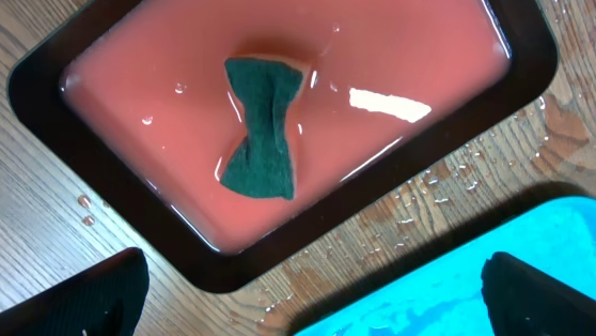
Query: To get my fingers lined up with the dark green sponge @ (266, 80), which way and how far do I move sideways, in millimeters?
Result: For the dark green sponge @ (266, 80): 28 millimeters to the left.
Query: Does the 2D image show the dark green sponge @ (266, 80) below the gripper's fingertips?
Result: No.
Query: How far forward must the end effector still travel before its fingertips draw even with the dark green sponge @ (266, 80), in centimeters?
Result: Something like 12.7 centimeters.
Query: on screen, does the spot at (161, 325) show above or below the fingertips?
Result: The spot at (161, 325) appears below the fingertips in the image.
